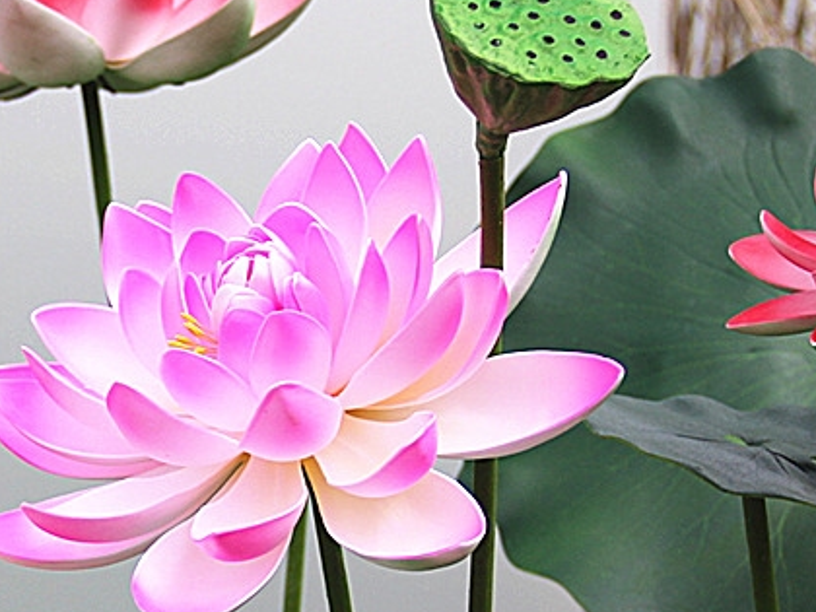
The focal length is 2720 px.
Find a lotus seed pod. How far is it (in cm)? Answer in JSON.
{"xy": [531, 37], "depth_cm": 95.8}
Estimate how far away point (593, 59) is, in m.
0.95
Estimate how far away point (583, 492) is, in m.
1.30
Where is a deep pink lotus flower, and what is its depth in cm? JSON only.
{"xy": [278, 383], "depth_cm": 92.0}
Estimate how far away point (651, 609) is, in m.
1.27
